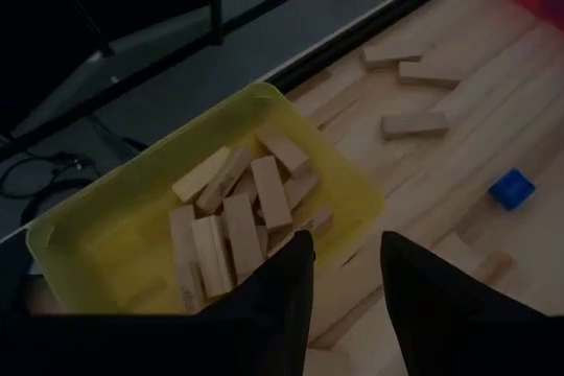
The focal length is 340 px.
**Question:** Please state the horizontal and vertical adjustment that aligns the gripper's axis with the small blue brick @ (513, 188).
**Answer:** right 19.4 cm and down 6.4 cm

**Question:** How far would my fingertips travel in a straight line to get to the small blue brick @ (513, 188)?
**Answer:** 31.5 cm

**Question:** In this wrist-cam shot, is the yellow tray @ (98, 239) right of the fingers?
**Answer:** no

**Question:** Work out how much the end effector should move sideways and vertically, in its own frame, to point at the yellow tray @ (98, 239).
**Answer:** left 23.3 cm and down 10.5 cm

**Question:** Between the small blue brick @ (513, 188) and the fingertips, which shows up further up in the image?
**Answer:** the small blue brick @ (513, 188)

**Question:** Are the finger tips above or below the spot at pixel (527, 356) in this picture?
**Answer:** above

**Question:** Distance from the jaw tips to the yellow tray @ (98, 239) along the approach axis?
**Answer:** 20.3 cm

